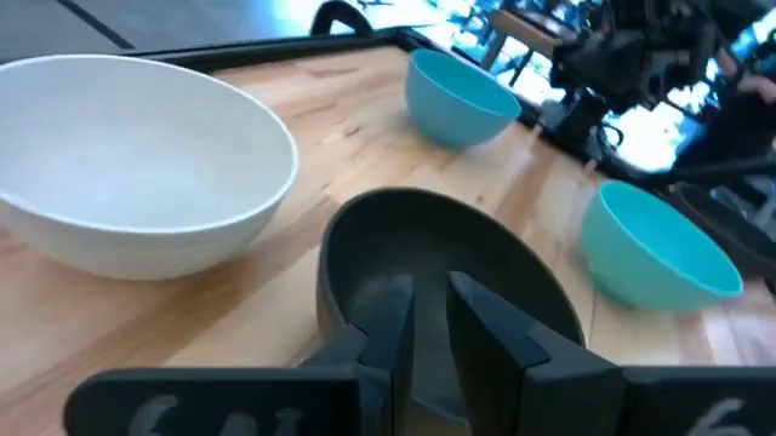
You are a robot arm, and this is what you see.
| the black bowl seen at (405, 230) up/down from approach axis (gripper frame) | Shift 4 centimetres down. |
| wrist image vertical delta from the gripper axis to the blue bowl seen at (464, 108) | 3 centimetres up. |
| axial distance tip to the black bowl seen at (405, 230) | 14 centimetres. |
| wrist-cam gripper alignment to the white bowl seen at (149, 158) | 17 centimetres to the left, 1 centimetre up. |
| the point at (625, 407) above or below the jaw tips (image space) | Below. |
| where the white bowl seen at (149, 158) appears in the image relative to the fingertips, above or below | Above. |
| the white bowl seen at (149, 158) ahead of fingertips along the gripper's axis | 16 centimetres. |
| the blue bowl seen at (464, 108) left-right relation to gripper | Right. |
